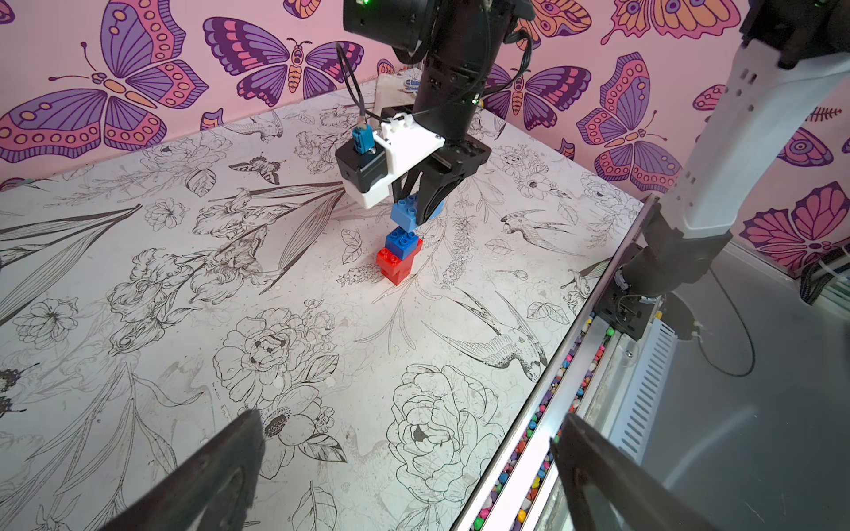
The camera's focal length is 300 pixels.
### Left or right of the gripper: the short blue brick located at 403,240?
a. right
b. left
b

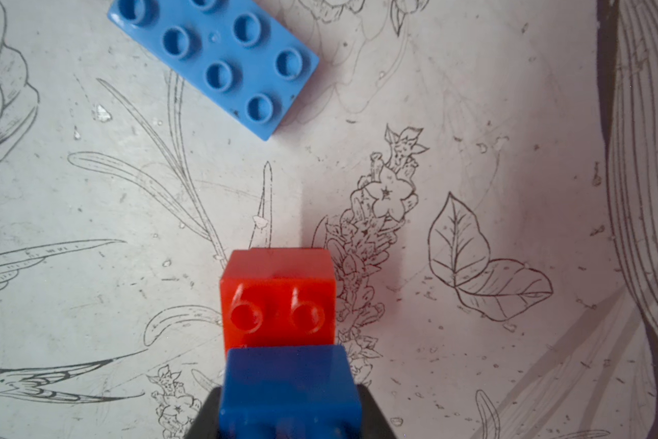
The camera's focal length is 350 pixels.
### Left or right of the gripper: the blue lego brick located at 179,7?
a. left
b. right
a

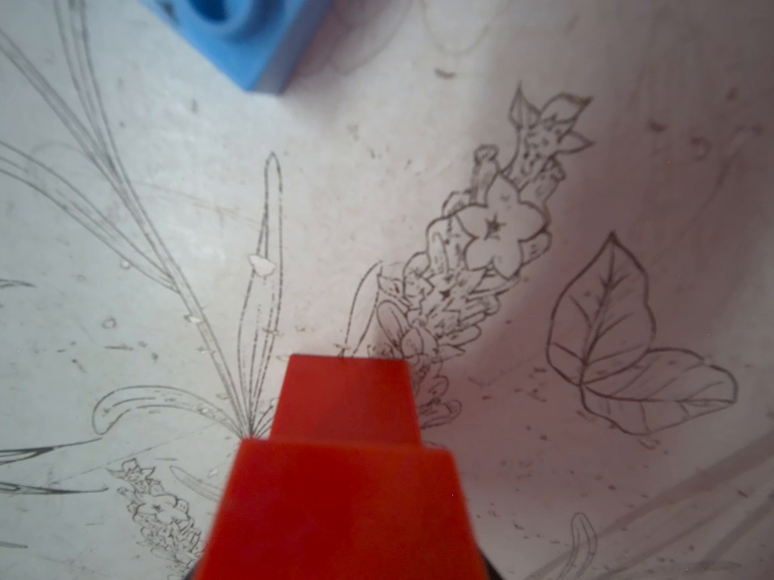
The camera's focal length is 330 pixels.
### Left or right of the gripper: the blue lego brick?
a. left
b. right
a

